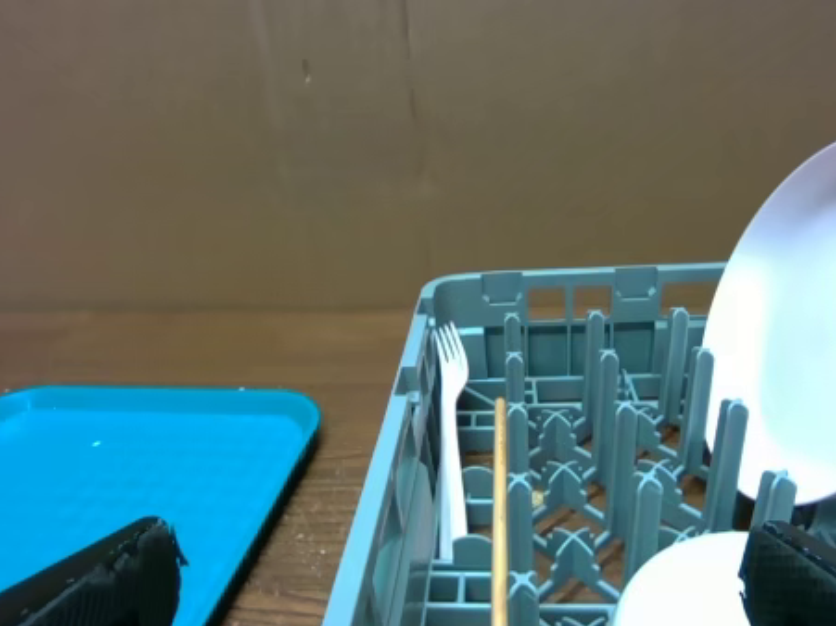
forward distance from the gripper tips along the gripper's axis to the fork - 0.278 meters.
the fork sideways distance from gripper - Left: 0.008 meters.
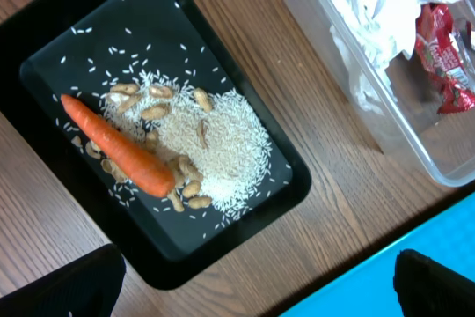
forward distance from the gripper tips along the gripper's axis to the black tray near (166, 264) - 0.152 meters.
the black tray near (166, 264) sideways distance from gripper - Left: 0.100 meters.
